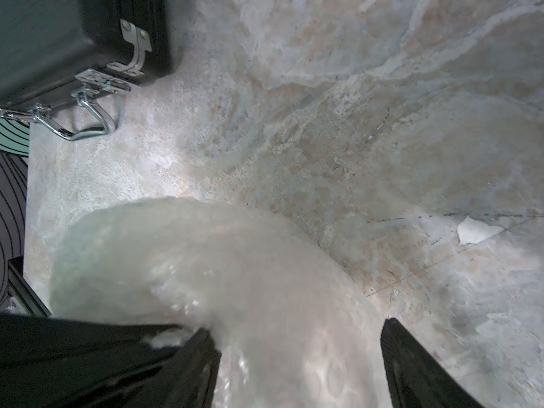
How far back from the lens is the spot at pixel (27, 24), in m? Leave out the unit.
0.219
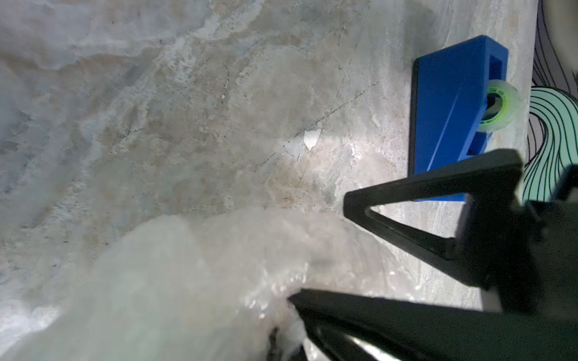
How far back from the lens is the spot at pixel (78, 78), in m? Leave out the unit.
0.129
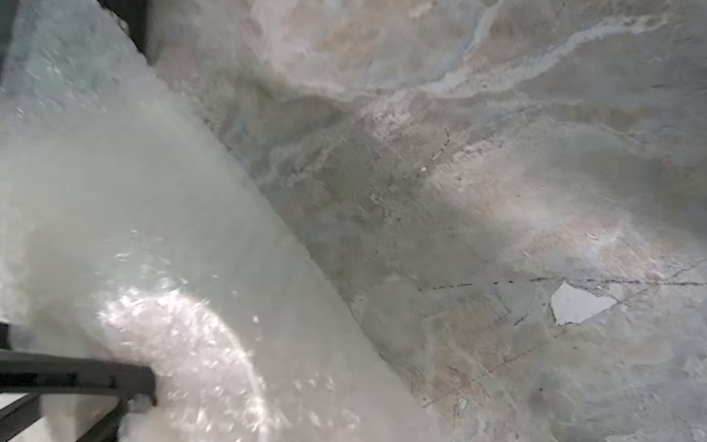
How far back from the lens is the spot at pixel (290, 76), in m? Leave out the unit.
0.275
